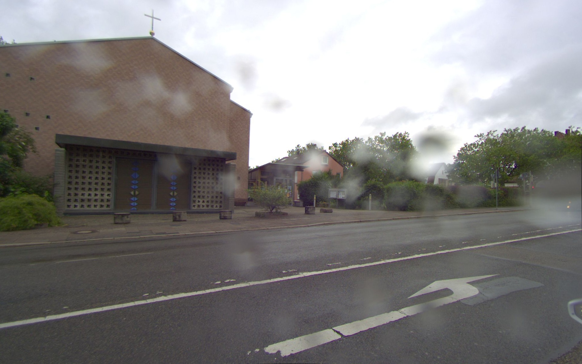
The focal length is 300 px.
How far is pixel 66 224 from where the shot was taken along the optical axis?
35.8 ft

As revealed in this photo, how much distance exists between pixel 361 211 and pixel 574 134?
46.6 metres

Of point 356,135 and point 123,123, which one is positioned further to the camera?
point 356,135

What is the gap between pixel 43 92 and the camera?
60.5 ft

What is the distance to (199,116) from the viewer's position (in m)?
23.6

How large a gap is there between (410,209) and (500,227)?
9833mm

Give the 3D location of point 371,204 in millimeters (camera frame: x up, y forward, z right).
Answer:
(-1513, 23249, 6122)

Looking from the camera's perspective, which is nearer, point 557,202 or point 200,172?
point 200,172

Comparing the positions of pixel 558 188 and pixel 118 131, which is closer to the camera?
pixel 118 131

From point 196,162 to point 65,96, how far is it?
355 inches

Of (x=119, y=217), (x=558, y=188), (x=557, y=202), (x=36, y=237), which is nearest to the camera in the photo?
(x=36, y=237)

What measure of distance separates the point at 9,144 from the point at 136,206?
6636mm

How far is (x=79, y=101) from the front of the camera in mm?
19392

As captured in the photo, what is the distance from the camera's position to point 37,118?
18.2 meters

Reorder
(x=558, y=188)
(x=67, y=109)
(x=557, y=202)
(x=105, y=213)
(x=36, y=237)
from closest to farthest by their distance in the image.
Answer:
(x=36, y=237) → (x=105, y=213) → (x=67, y=109) → (x=557, y=202) → (x=558, y=188)

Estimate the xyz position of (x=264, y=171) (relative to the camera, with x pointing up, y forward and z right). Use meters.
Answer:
(1.24, 30.02, -2.93)

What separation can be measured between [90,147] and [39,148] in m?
4.42

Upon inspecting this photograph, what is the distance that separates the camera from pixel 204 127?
2385cm

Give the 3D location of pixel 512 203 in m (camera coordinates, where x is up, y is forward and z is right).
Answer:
(-1.80, 29.58, 21.74)

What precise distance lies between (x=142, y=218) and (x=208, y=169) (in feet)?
23.0

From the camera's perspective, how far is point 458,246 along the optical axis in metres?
7.37

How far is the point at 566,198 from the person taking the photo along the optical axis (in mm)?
23568

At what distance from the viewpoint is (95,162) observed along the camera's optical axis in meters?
16.9
